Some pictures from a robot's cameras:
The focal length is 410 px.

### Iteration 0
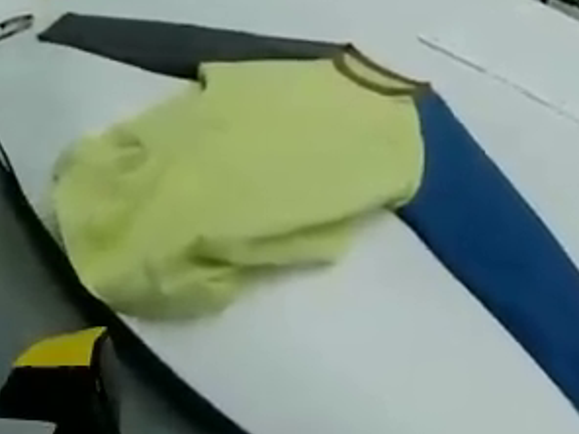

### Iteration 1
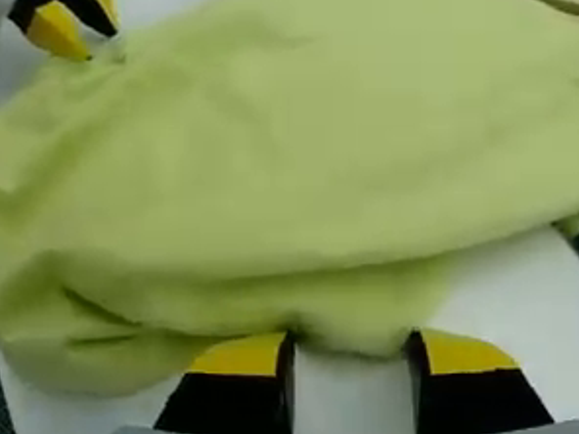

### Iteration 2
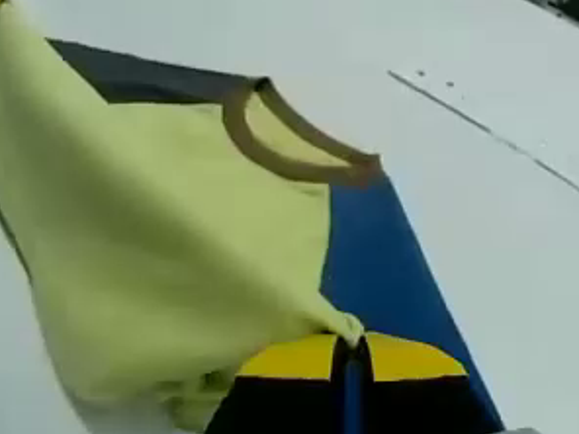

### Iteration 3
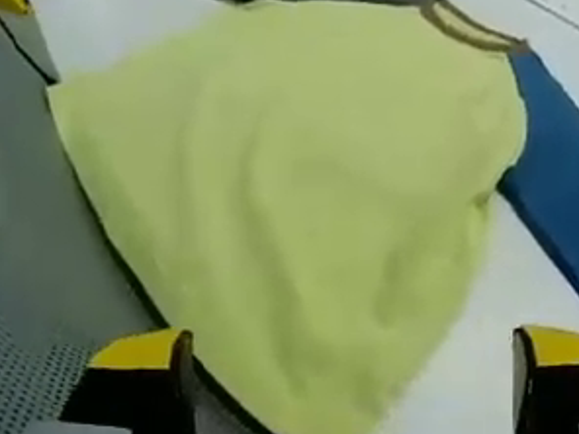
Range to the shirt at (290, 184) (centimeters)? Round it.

28

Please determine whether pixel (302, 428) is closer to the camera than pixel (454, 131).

Yes.

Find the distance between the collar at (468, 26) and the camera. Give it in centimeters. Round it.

40

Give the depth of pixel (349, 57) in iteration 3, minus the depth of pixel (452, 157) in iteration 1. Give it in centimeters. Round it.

21

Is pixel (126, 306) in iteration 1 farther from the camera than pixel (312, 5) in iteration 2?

No.

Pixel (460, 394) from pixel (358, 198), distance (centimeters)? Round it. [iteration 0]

17

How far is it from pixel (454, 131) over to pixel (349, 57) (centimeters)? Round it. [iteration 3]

13

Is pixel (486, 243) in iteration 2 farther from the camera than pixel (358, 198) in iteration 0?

No.

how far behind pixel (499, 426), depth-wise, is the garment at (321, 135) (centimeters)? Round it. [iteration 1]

10

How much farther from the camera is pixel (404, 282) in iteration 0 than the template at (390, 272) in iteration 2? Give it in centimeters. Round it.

8

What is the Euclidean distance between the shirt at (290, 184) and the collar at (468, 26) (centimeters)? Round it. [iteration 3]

30

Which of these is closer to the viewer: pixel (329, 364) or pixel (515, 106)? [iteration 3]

pixel (329, 364)

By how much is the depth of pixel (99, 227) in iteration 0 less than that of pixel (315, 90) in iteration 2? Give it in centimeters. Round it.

6

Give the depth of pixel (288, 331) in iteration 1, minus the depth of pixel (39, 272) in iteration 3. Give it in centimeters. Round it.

-12

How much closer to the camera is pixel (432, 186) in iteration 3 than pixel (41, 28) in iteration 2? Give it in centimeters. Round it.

14

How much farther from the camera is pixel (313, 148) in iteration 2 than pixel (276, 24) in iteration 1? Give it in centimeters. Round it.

9

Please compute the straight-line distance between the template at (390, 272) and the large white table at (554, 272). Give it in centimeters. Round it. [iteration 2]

13

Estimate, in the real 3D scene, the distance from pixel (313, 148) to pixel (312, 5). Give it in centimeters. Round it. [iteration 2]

31

